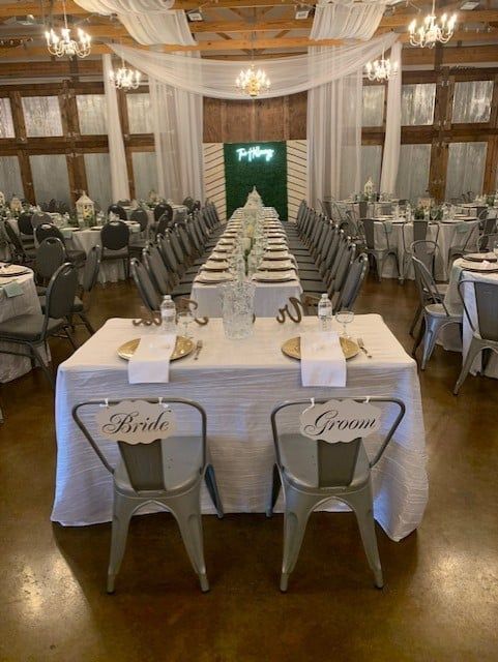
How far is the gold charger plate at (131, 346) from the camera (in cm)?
218.8
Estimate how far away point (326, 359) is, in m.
2.006
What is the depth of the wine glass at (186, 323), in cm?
245.2
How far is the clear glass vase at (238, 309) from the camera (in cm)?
235.9
